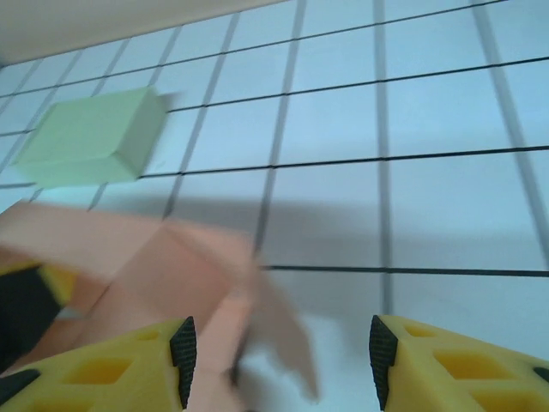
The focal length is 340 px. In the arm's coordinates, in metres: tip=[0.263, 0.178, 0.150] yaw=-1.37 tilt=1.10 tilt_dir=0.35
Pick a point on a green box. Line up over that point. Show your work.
Green box: pixel (90, 141)
Where the gripper would land: (349, 394)
Error right in the picture ≈ -0.233 m
Error up in the picture ≈ 0.241 m
Picture right, in the arm's axes = (cos(yaw), sin(yaw)) = (cos(-1.37), sin(-1.37)) = (0.199, -0.980)
Picture up, in the arm's axes = (-sin(yaw), cos(yaw)) = (0.980, 0.199)
Move = error right · picture right + error up · picture up = -0.233 · (0.199, -0.980) + 0.241 · (0.980, 0.199) = (0.190, 0.276) m
Goal = tip + move = (0.263, 0.178) + (0.190, 0.276) = (0.453, 0.454) m
Distance to move = √(0.190² + 0.276²) = 0.335 m
Lined up to begin with (within 0.02 m)? 0.335 ≥ 0.02, so no
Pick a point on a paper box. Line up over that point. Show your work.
Paper box: pixel (147, 270)
Where the gripper would land: (349, 394)
Error right in the picture ≈ -0.068 m
Error up in the picture ≈ 0.039 m
Picture right, in the arm's axes = (cos(yaw), sin(yaw)) = (cos(-1.37), sin(-1.37)) = (0.199, -0.980)
Picture up, in the arm's axes = (-sin(yaw), cos(yaw)) = (0.980, 0.199)
Move = error right · picture right + error up · picture up = -0.068 · (0.199, -0.980) + 0.039 · (0.980, 0.199) = (0.025, 0.074) m
Goal = tip + move = (0.263, 0.178) + (0.025, 0.074) = (0.288, 0.252) m
Distance to move = √(0.025² + 0.074²) = 0.078 m
Lined up to begin with (within 0.02 m)? 0.078 ≥ 0.02, so no
